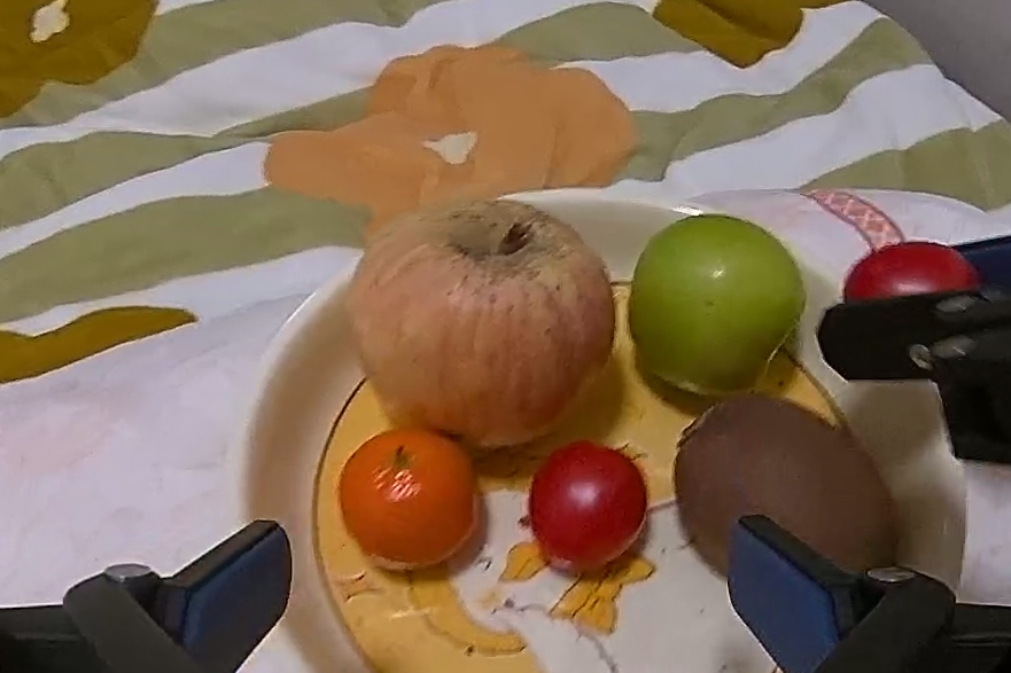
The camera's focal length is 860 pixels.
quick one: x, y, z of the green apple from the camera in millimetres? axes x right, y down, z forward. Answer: [59, -14, 235]
